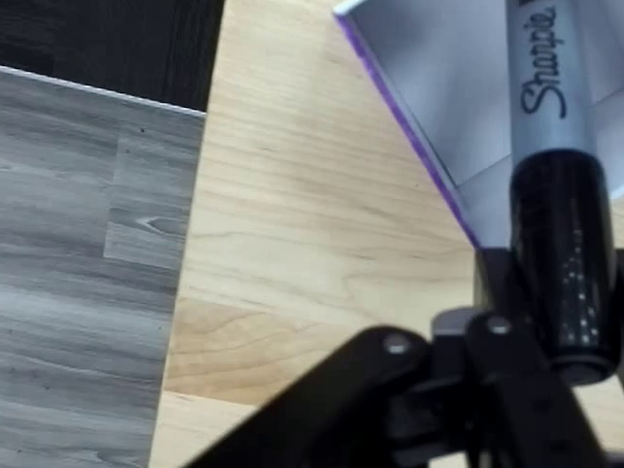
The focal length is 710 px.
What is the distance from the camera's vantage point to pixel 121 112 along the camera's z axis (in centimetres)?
112.5

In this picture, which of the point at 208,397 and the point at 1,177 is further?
the point at 1,177

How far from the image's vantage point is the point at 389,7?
24.1 centimetres

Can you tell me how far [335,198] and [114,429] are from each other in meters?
1.17

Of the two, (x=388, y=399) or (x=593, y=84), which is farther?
(x=593, y=84)

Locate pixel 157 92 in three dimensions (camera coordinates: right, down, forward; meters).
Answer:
(-0.224, -0.211, 1.110)

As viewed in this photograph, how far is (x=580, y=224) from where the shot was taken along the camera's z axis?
0.478 feet

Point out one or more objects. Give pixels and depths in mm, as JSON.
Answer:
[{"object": "marker", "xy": [546, 58], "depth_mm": 174}]

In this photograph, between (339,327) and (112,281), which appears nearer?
(339,327)

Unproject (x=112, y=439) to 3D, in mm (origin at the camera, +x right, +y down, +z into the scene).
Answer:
(-342, 360, 1330)

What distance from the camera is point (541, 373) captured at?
0.335ft

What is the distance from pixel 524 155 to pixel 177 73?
99.1 cm

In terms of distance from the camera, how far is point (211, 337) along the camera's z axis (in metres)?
0.29

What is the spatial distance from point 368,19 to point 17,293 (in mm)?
1120

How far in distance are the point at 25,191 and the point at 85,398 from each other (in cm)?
37.0

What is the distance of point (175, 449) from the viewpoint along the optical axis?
12.14 inches

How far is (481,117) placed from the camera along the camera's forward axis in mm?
250

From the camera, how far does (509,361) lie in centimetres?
11.2
